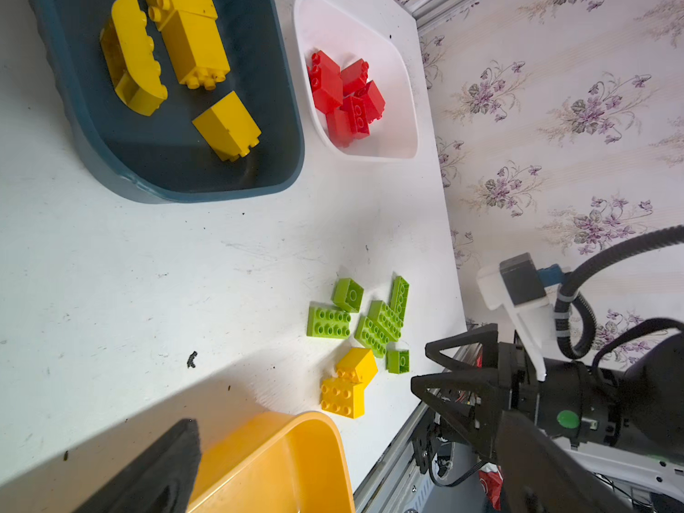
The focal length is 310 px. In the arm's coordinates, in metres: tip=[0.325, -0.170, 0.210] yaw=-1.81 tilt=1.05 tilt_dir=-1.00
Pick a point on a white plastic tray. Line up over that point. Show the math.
White plastic tray: at (332, 32)
Going straight down, the gripper lands at: (139, 373)
Gap right in the image ≈ 0.146 m
Gap up in the image ≈ 0.362 m
Image right, in the arm's axes = (cos(yaw), sin(yaw)) = (cos(-1.81), sin(-1.81)) = (-0.237, -0.972)
Image up, in the arm's axes = (-sin(yaw), cos(yaw)) = (0.972, -0.237)
Move = gap right × image right + gap up × image up = 0.146 × (-0.237, -0.972) + 0.362 × (0.972, -0.237) = (0.317, -0.228) m
New position = tip + move = (0.325, -0.170) + (0.317, -0.228) = (0.642, -0.398) m
Length of the move = √(0.317² + (-0.228)²) = 0.390 m
Already lined up (within 0.02 m)? 0.390 ≥ 0.02, so no
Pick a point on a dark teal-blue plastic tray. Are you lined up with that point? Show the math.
Dark teal-blue plastic tray: at (151, 158)
Going straight down, the gripper lands at: (139, 373)
Gap right in the image ≈ -0.013 m (as if seen from straight overhead; perspective puts the point's pixel right of the landing spot)
Gap up in the image ≈ 0.150 m
Image right, in the arm's axes = (cos(yaw), sin(yaw)) = (cos(-1.81), sin(-1.81)) = (-0.237, -0.972)
Image up, in the arm's axes = (-sin(yaw), cos(yaw)) = (0.972, -0.237)
Move = gap right × image right + gap up × image up = -0.013 × (-0.237, -0.972) + 0.150 × (0.972, -0.237) = (0.149, -0.023) m
New position = tip + move = (0.325, -0.170) + (0.149, -0.023) = (0.474, -0.193) m
Length of the move = √(0.149² + (-0.023)²) = 0.151 m
Lined up (within 0.02 m)? 0.151 ≥ 0.02, so no
